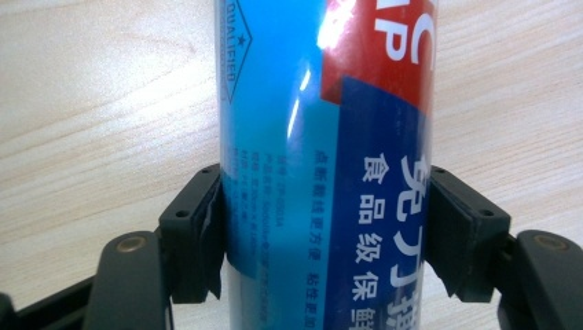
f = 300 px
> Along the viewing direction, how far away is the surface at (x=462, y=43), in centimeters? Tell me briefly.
The z-distance from the camera to the surface at (x=462, y=43) is 11.9 cm.
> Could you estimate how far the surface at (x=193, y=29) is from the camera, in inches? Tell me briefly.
Looking through the camera, the surface at (x=193, y=29) is about 4.3 in away.
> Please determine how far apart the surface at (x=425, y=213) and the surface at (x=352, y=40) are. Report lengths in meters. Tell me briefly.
From the surface at (x=425, y=213) to the surface at (x=352, y=40) it is 0.047 m.
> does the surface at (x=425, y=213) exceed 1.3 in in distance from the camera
yes
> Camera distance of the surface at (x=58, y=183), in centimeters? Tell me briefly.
Seen from the camera, the surface at (x=58, y=183) lies at a depth of 11.2 cm.
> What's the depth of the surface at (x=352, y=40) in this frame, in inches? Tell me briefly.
Measured from the camera, the surface at (x=352, y=40) is 2.2 in away.
